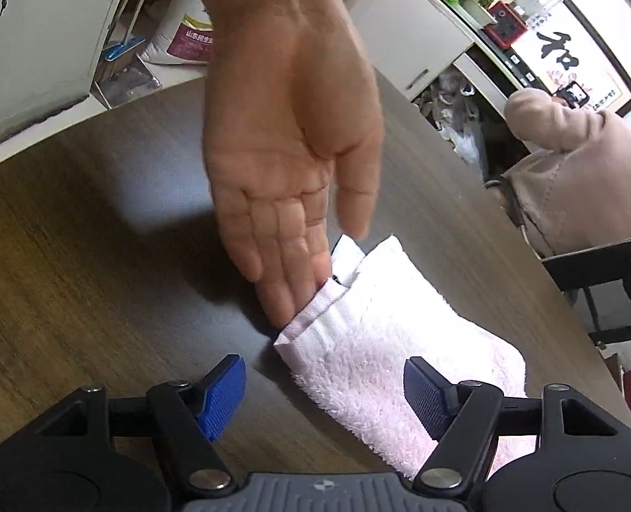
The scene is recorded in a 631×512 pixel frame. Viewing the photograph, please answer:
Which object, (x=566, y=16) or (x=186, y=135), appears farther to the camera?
(x=566, y=16)

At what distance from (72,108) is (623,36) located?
227.3cm

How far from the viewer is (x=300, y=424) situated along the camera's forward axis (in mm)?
178

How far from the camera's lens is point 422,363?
133 mm

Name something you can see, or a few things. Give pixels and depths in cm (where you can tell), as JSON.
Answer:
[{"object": "dark wood table", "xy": [48, 281], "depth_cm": 14.0}, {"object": "white cabinet", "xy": [406, 19], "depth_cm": 118.9}, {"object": "pink towel", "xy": [394, 344]}, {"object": "pink coat", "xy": [586, 174], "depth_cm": 81.4}, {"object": "black chair", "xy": [618, 286], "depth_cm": 72.9}]

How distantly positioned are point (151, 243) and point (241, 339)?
6.3 centimetres

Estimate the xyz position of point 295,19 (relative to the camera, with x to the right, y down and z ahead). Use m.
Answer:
(-0.009, -0.093, 0.137)

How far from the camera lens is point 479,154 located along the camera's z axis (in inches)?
55.24

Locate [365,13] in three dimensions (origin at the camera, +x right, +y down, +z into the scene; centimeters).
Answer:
(17.1, -87.8, 123.6)

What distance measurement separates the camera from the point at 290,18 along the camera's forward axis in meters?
0.14

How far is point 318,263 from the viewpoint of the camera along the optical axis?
197 mm

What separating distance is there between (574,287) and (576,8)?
144.9cm

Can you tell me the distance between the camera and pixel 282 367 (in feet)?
0.62

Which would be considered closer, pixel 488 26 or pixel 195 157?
pixel 195 157

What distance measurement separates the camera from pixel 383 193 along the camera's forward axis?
0.32 m

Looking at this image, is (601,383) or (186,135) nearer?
(186,135)

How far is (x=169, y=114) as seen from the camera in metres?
0.23

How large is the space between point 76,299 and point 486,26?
169.6cm
